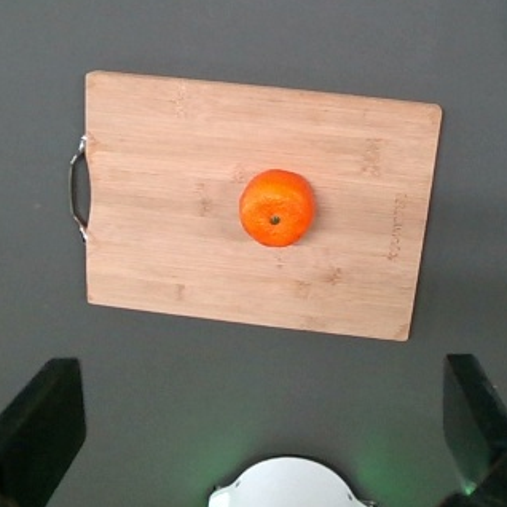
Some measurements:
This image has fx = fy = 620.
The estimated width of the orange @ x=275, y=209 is 6.8 cm.
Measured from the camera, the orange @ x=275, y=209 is 53.7 cm away.
